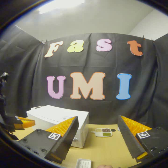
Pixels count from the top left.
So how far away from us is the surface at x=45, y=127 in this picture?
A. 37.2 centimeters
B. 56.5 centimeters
A. 37.2 centimeters
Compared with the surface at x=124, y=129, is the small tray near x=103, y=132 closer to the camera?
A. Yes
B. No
B. No
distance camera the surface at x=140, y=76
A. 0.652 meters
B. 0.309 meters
A. 0.652 meters
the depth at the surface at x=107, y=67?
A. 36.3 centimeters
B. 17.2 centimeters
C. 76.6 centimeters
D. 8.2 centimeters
C. 76.6 centimeters
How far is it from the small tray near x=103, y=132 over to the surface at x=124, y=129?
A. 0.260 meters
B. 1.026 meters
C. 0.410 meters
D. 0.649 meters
D. 0.649 meters
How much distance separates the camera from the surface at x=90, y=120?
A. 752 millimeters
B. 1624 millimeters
A. 752 millimeters
